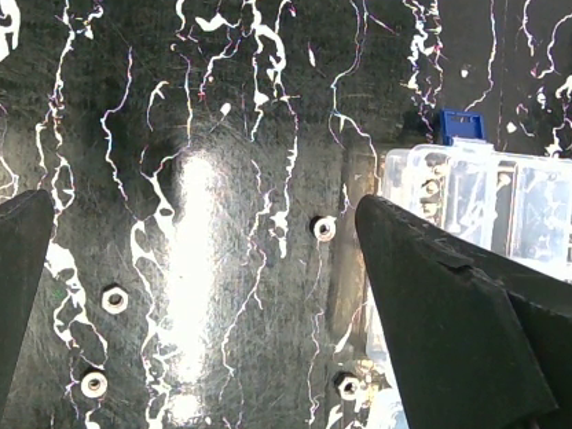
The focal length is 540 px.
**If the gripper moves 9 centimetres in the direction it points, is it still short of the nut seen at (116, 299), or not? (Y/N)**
N

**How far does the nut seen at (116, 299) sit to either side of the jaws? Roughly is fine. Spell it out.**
left: five centimetres

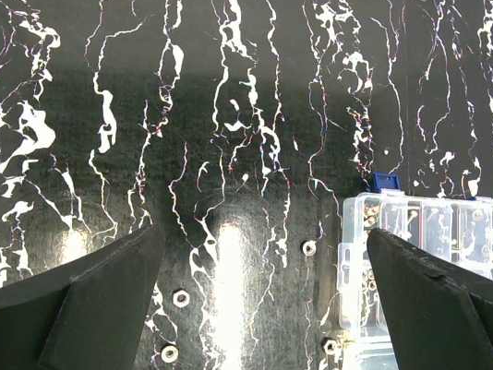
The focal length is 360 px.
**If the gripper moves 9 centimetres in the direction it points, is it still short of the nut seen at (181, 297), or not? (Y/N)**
N

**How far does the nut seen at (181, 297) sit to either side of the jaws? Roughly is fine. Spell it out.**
left: seven centimetres

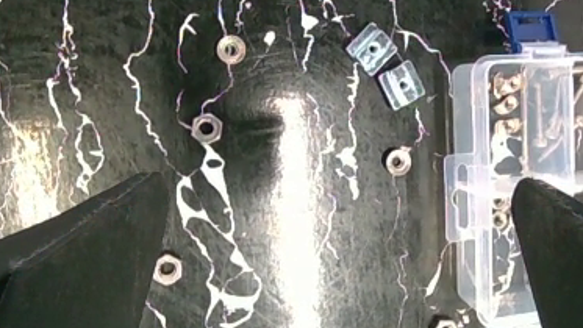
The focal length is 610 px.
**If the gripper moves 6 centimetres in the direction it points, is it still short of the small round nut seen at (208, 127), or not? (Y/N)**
Y

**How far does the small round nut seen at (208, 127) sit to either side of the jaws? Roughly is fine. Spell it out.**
left: six centimetres

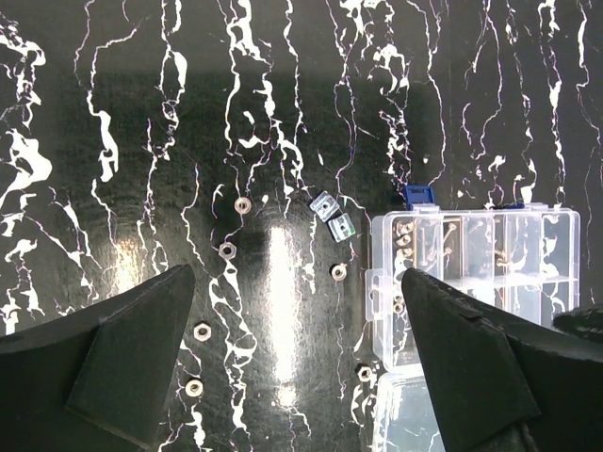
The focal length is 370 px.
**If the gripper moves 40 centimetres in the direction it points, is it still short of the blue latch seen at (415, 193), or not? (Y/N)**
N

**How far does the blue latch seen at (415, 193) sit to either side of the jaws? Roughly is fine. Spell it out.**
right: ten centimetres

